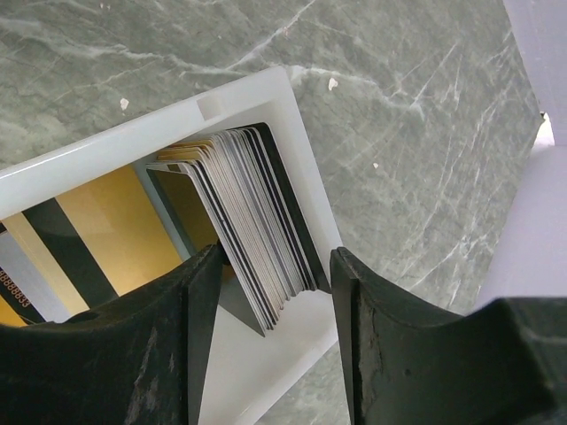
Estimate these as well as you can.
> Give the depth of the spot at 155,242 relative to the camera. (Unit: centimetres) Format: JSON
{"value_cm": 17.0}
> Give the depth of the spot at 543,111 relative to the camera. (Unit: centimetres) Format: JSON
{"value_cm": 50.0}
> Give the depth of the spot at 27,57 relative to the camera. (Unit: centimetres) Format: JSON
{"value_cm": 14.3}
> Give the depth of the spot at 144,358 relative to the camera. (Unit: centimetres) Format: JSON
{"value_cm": 7.0}
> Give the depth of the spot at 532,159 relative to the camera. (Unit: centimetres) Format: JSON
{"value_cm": 54.8}
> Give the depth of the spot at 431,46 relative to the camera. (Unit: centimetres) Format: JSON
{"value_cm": 31.4}
